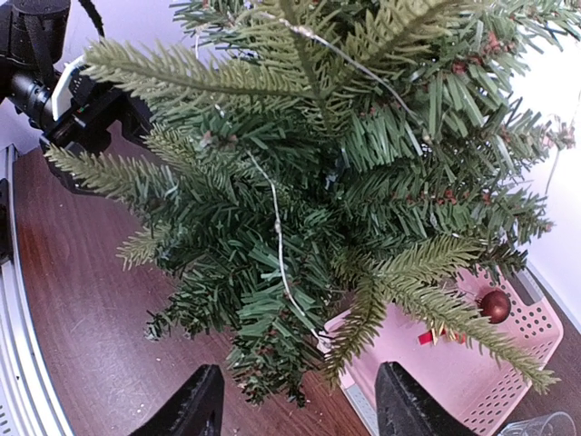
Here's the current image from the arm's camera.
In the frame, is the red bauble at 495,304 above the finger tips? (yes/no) Yes.
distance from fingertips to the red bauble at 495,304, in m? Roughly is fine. Approximately 0.39 meters.
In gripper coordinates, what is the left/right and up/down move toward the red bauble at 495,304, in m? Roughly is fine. Move 0.28 meters to the right and 0.17 meters down.
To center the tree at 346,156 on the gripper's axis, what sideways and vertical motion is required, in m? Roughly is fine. The sideways and vertical offset from the gripper's axis to the tree at 346,156 is 0.02 meters to the right and 0.06 meters up.
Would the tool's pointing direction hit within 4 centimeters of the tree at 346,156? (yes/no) no
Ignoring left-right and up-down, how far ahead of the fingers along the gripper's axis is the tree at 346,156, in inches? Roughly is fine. That'd be 3 inches.
